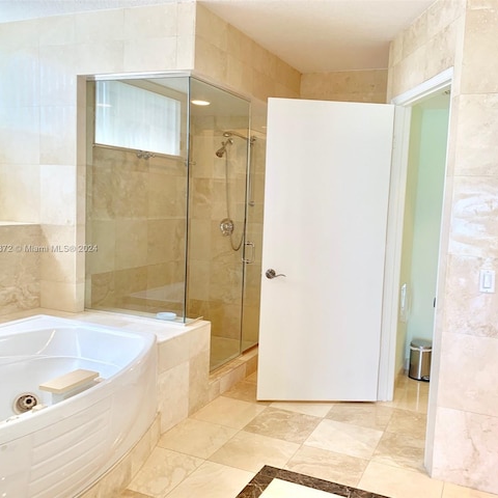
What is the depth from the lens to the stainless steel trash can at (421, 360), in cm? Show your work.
Opposite edges: (421, 338), (418, 380)
Physical span parallel to the image plane ~ 33.8 cm
Apparent span = sqrt((421 - 418)**2 + (380 - 338)**2) = 42 px
Focal length ~ 460 px
Distance = focal length * physical span / apparent span = 460 * 33.8 / 42 = 370.2 cm
